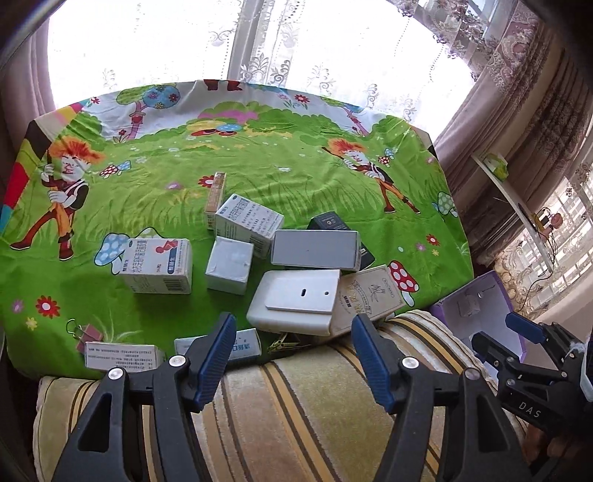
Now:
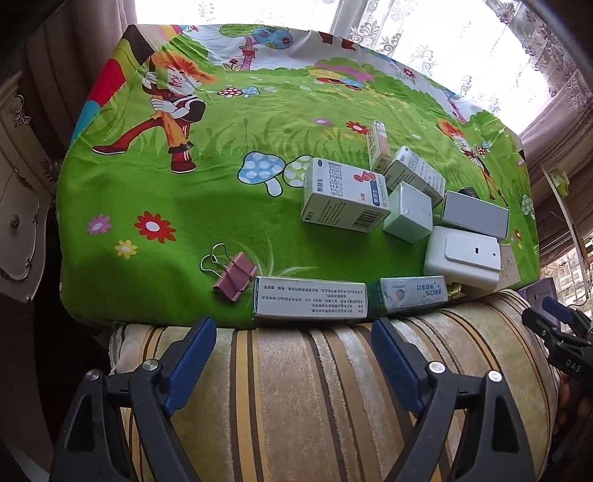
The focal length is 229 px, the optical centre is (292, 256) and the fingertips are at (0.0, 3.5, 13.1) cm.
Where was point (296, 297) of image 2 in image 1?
[106, 356]
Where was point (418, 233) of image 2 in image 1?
[236, 285]
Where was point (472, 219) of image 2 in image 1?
[306, 255]
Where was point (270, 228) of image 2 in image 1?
[111, 301]
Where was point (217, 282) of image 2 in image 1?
[78, 345]
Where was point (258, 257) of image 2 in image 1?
[104, 325]
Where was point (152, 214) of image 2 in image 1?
[46, 297]
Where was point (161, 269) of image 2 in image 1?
[50, 337]
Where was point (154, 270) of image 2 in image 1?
[47, 338]
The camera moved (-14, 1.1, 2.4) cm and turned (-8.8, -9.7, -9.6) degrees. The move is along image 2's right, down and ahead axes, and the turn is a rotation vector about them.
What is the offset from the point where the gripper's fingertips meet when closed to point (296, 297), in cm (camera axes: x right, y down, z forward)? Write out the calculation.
Match in image 1: (106, 356)
Lens distortion: too large to triangulate
Depth ≈ 13.7 cm
Right of the camera = (x - centre x) * depth / focal length = (296 - 292) * 13.7 / 229 = 0.2 cm
Down from the camera = (y - centre y) * depth / focal length = (297 - 256) * 13.7 / 229 = 2.5 cm
Offset = (right, down, depth) - fingertips = (0.2, 2.5, 13.7) - (0.0, 3.5, 13.1) = (0.2, -1.0, 0.6) cm
Between the fingers? maybe
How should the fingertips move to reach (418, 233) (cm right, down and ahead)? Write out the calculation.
Match in image 1: (236, 285)
Lens distortion: too large to triangulate
Depth ≈ 19.6 cm
Right of the camera ≈ 12.2 cm
Down from the camera ≈ -2.3 cm
Offset = (right, down, depth) - fingertips = (12.2, -2.3, 19.6) - (0.0, 3.5, 13.1) = (12.2, -5.8, 6.5) cm
Between the fingers? no
